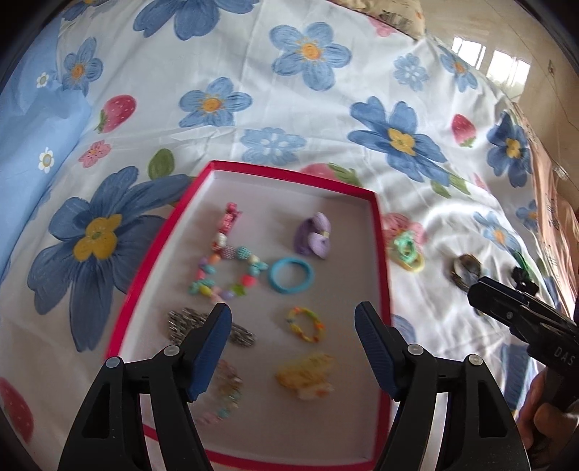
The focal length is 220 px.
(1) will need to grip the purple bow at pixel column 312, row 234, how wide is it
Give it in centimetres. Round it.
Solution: Edge to edge, the purple bow at pixel column 312, row 234 spans 3 centimetres.
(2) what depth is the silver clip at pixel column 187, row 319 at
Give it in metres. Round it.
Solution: The estimated depth of the silver clip at pixel column 187, row 319 from the camera is 0.16 metres.
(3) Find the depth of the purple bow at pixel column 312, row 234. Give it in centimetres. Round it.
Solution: The purple bow at pixel column 312, row 234 has a depth from the camera of 22 centimetres.
